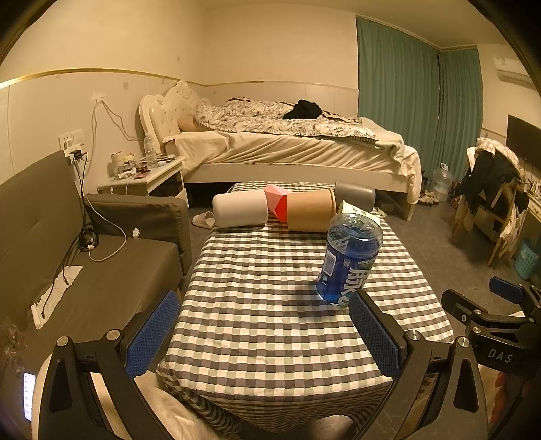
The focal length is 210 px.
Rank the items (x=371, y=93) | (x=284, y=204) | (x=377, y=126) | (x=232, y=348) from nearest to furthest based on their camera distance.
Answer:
1. (x=232, y=348)
2. (x=284, y=204)
3. (x=377, y=126)
4. (x=371, y=93)

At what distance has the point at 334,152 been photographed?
126.5 centimetres

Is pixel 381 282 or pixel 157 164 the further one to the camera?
pixel 157 164

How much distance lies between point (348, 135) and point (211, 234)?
121.4cm

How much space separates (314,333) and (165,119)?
170.2cm

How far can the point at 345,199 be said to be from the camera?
0.453m

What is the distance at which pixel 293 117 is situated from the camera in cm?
164.8

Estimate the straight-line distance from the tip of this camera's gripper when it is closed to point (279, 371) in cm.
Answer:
12.5

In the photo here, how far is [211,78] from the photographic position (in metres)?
2.191

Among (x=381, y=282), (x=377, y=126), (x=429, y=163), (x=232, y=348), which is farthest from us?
(x=429, y=163)

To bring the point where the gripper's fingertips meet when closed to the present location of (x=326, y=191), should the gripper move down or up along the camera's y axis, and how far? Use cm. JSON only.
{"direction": "up", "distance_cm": 11.0}

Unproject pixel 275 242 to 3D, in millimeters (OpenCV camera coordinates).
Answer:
(23, 19, 379)

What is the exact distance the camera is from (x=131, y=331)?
0.204ft

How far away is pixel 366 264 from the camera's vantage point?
216 millimetres

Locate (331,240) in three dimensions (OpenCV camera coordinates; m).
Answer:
(0.078, 0.010, 0.226)

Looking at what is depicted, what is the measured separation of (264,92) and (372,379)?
9.553 ft

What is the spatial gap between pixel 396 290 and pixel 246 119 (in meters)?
1.605

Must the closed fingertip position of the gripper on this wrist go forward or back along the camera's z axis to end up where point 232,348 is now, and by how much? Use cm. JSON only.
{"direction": "forward", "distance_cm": 7.7}

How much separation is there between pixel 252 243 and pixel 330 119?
1889mm

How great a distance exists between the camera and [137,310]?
467 millimetres

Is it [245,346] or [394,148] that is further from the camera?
[394,148]

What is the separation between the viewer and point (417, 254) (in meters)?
1.108

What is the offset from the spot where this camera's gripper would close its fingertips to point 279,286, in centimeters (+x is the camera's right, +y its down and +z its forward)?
(2.4, 4.3, 16.0)

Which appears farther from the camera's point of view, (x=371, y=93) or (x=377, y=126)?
(x=371, y=93)

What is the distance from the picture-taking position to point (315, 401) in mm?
159

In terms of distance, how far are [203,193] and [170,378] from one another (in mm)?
1573

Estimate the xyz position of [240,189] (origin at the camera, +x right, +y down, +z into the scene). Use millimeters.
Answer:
(-62, -121, 584)
